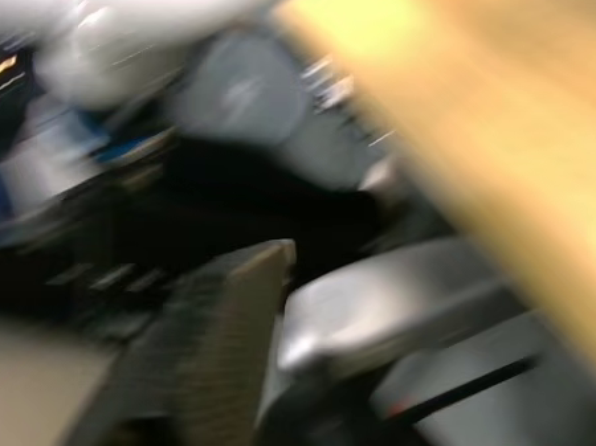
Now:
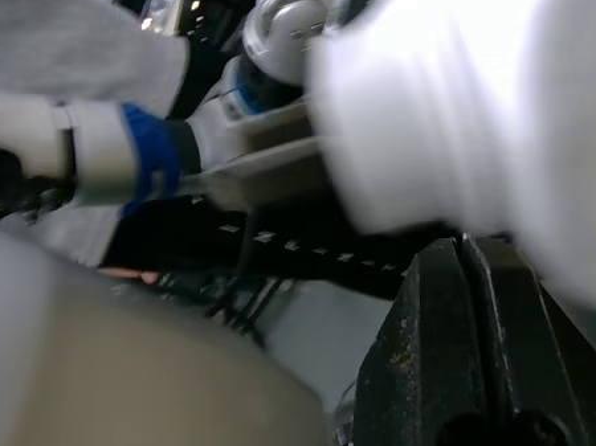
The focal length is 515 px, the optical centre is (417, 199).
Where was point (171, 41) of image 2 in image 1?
out of view
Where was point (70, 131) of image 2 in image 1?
out of view
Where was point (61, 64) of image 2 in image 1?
out of view
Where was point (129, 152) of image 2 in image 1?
out of view
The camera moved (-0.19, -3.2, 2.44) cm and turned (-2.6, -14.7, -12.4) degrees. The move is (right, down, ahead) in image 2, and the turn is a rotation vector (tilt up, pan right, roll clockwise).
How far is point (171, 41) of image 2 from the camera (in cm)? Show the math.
Match in image 1: out of view, so can't triangulate
Estimated depth ≈ 71.8 cm
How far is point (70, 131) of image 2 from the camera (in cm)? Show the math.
Match in image 1: out of view, so can't triangulate
Estimated depth ≈ 29.9 cm
